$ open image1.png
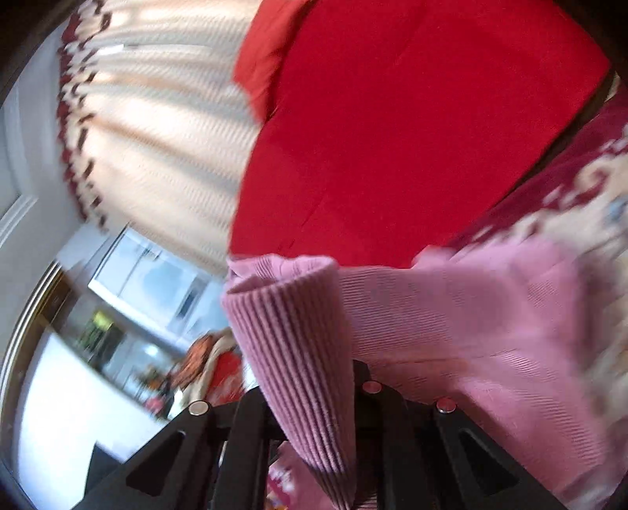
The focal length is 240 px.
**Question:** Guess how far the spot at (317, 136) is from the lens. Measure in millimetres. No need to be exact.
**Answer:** It's 427 mm away.

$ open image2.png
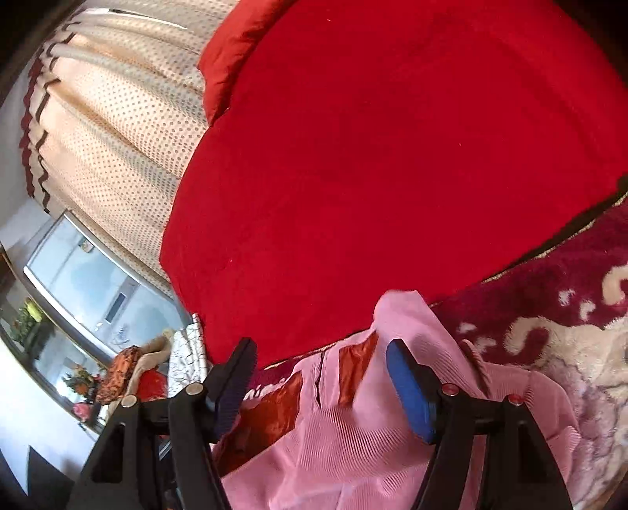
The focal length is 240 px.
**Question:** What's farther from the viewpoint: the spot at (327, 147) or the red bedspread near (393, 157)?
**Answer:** The spot at (327, 147).

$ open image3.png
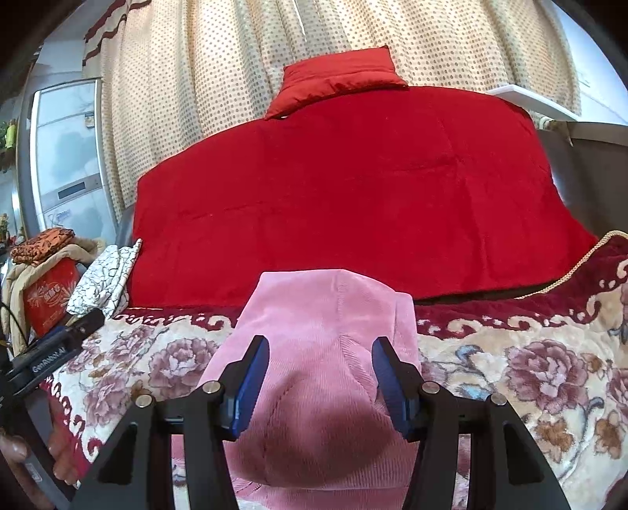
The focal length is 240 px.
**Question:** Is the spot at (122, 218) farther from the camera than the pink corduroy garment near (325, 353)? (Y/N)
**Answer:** Y

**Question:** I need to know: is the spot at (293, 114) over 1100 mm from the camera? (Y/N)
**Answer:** N

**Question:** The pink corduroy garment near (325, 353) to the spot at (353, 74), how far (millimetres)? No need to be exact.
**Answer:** The distance is about 677 mm.

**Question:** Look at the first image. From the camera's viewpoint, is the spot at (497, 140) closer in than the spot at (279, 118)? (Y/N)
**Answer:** Y

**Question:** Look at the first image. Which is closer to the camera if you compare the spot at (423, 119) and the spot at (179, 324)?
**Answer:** Going with the spot at (423, 119).

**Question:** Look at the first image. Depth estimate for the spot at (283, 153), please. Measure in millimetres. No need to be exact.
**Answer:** I'd say 518 mm.

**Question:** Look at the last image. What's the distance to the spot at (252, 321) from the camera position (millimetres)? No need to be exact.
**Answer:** About 261 mm from the camera.

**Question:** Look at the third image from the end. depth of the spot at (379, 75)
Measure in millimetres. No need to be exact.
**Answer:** The camera is 276 mm from the spot at (379, 75).

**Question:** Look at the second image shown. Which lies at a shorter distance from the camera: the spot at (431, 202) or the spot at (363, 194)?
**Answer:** I'd say the spot at (431, 202).

